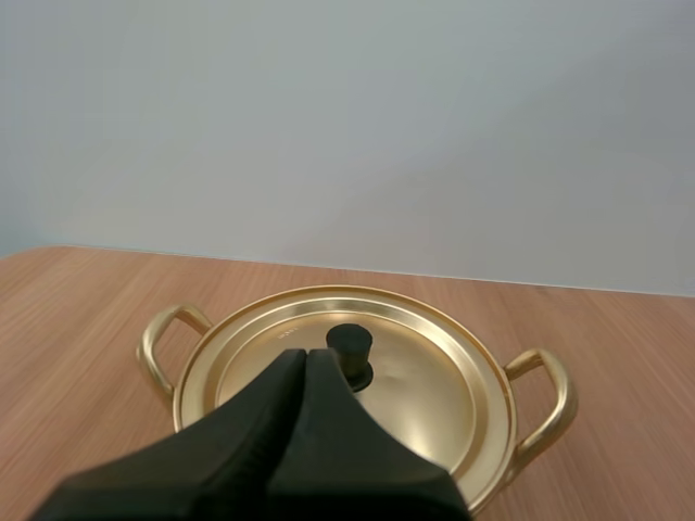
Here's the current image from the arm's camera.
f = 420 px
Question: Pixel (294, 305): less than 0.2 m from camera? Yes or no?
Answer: no

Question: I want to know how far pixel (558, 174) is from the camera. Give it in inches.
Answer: Approximately 15.3 in.

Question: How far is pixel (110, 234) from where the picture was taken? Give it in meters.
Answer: Roughly 0.438 m from the viewpoint.

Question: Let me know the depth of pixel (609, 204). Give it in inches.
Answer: Depth: 15.8 in.

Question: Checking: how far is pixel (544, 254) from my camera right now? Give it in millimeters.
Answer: Maybe 430 mm.

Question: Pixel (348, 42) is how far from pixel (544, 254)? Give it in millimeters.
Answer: That's roughly 277 mm.

